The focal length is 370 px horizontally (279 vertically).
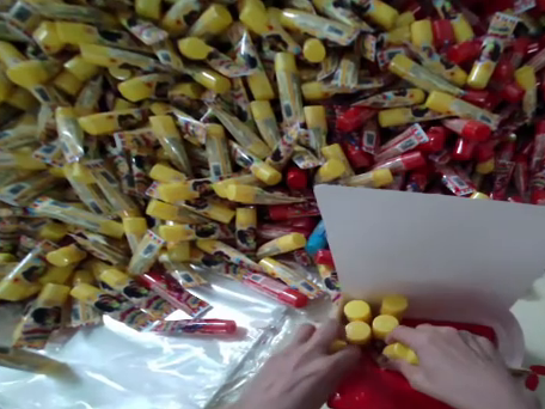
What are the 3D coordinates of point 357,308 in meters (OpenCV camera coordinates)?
(0.083, 0.137, 0.359)

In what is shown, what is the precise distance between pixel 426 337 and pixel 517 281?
0.319 feet

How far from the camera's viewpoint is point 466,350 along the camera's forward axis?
9.33 inches

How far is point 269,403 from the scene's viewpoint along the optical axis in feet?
0.80

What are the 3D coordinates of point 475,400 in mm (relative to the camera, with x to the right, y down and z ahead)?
(135, 175, 201)

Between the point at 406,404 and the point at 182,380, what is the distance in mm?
268

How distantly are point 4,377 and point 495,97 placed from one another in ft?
2.71

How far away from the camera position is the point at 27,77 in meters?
0.61

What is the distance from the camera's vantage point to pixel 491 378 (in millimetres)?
206

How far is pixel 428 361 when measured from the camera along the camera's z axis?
0.798 feet

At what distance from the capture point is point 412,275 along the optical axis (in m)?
0.30

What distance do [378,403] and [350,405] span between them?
0.103 feet

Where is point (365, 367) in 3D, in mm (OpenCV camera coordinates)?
(92, 228, 354)

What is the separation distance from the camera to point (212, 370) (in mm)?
437

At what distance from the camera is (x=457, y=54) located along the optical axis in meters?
0.54

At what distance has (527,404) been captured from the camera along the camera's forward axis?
19.0 centimetres
